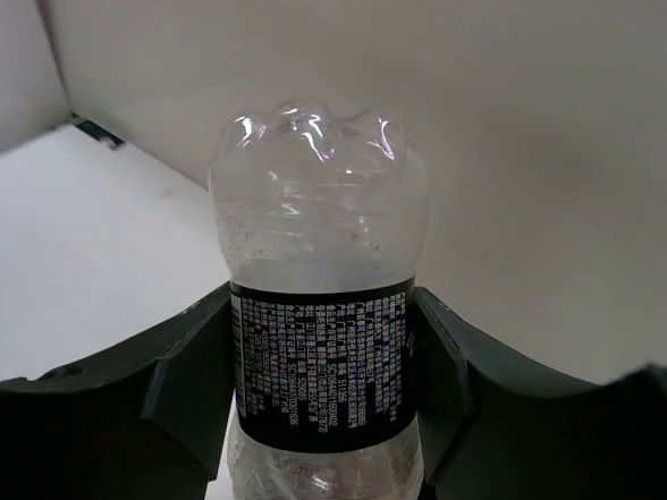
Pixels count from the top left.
[INFO] estimated depth of pixel (309, 304): 14 centimetres
[INFO] true distance the dark label at (319, 361) to pixel (112, 3): 70 centimetres
[INFO] true distance pixel (491, 287) to pixel (463, 152): 21 centimetres
[INFO] the dark label at (319, 361) z-depth: 14 centimetres
[INFO] distance between pixel (1, 79) and pixel (320, 304): 86 centimetres
[INFO] depth reading for pixel (463, 152): 50 centimetres
[INFO] depth order pixel (1, 79) vs pixel (491, 287) - farther: Pixel (1, 79)
